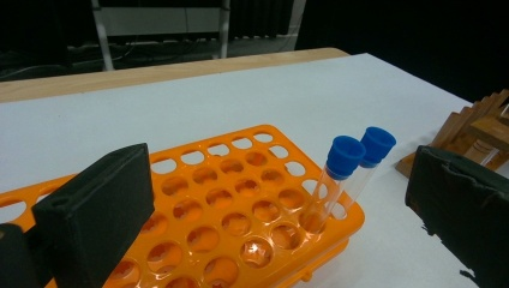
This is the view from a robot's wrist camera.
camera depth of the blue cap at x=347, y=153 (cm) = 12.8
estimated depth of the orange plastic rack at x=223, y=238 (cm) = 15.3
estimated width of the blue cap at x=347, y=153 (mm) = 15
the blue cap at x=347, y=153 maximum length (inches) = 0.9
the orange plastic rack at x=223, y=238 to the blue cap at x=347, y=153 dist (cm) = 8.6
